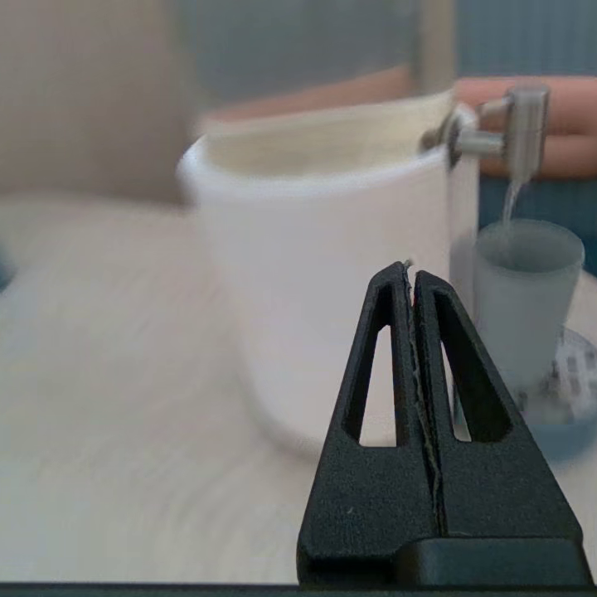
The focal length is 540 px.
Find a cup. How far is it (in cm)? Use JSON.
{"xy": [531, 255], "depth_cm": 43.0}
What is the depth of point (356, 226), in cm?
34.7
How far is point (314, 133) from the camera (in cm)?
33.5
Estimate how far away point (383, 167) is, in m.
0.340
